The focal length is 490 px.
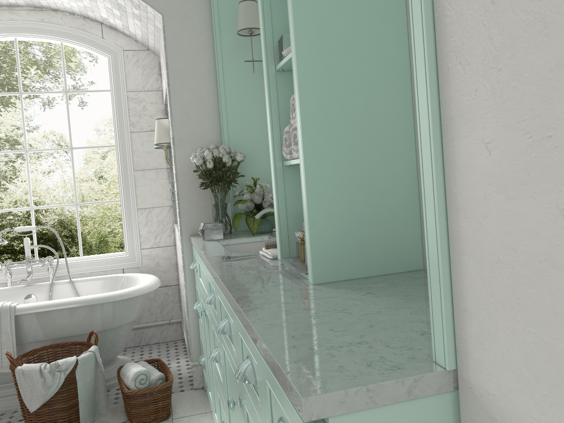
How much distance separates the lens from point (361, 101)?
176 cm

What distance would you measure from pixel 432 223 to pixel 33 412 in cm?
303

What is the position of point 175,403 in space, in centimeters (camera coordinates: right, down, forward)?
(-74, 148, 341)

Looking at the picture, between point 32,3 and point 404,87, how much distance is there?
152 inches

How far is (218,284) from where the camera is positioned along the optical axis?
200cm

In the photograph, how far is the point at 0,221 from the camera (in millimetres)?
8931

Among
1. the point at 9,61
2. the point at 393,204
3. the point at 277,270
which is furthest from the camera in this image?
the point at 9,61

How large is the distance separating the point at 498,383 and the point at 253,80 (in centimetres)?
309

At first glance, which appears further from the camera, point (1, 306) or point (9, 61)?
point (9, 61)

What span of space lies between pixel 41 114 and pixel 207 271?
7947mm

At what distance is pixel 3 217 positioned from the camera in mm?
8947

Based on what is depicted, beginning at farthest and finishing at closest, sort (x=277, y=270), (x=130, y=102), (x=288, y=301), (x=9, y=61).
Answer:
1. (x=9, y=61)
2. (x=130, y=102)
3. (x=277, y=270)
4. (x=288, y=301)

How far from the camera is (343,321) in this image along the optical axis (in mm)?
1278

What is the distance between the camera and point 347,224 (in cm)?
175

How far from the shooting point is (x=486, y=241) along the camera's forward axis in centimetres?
82

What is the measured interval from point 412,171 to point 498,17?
3.59 feet

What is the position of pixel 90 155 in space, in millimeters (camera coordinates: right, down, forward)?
(-3651, -675, 9310)

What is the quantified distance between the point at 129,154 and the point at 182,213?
137 cm

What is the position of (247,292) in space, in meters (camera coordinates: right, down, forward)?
(-0.12, 0.35, 1.68)

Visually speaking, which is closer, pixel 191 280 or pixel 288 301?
pixel 288 301

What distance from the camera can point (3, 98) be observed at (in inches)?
351

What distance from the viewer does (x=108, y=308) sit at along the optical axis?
11.9 ft

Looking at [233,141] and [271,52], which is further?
[233,141]
